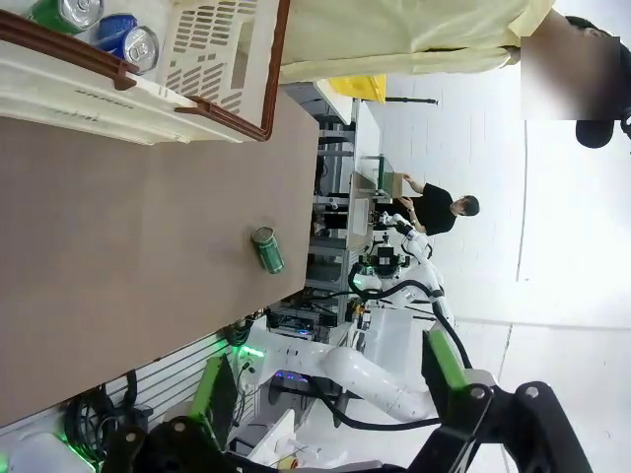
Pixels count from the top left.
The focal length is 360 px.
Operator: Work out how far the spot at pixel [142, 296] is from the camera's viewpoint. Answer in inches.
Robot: 20.1 in
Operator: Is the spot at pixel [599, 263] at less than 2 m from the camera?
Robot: no
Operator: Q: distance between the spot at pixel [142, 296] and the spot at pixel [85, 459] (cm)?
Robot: 33.6 cm
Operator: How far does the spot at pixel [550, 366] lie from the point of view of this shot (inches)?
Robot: 160.9 in
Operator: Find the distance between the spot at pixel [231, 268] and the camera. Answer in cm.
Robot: 77.3 cm
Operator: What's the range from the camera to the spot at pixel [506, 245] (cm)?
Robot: 422.1 cm
